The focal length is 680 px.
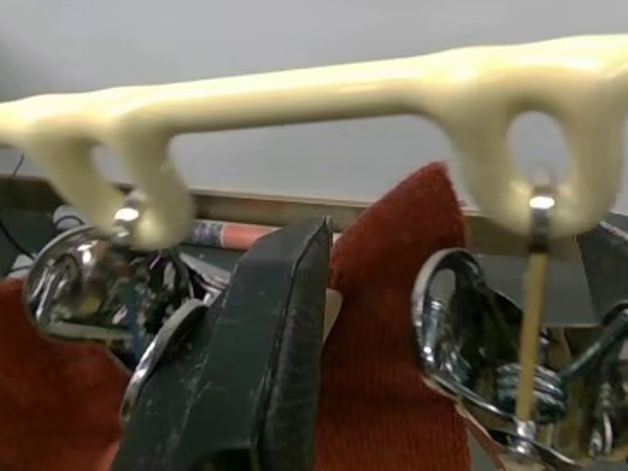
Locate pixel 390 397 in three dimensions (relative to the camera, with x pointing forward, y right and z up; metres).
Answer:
(0.121, 0.014, -0.028)

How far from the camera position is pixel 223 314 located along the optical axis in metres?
0.08

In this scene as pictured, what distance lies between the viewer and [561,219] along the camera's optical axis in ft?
0.26

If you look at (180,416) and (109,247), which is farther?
(109,247)

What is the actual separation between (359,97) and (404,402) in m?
0.06

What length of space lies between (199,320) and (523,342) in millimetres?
39

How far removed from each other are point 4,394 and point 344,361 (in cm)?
6.5

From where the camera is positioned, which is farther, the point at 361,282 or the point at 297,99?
the point at 361,282

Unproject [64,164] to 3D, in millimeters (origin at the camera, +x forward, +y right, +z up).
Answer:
(92, -33, 9)

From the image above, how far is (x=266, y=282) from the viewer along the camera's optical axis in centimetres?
7.8

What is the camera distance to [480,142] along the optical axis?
0.07 m

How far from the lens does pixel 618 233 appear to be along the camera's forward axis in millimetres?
79

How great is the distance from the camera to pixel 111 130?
0.09 meters

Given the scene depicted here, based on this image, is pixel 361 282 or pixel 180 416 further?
pixel 361 282

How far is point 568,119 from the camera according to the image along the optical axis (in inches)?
2.80

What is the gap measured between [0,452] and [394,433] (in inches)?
2.93

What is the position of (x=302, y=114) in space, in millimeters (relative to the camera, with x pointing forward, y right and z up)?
(84, -1, 15)

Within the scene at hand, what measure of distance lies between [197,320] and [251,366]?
1.1cm

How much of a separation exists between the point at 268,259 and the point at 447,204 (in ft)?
0.13

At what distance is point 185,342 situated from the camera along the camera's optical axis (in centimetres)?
7.4

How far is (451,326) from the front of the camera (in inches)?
3.59
